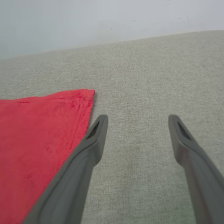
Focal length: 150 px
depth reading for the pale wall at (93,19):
45.0 cm
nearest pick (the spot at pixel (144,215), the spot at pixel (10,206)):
the spot at pixel (144,215)
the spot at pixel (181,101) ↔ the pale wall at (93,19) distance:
39.6 cm
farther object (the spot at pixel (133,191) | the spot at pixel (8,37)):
the spot at pixel (8,37)
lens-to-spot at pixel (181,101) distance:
18.6 cm
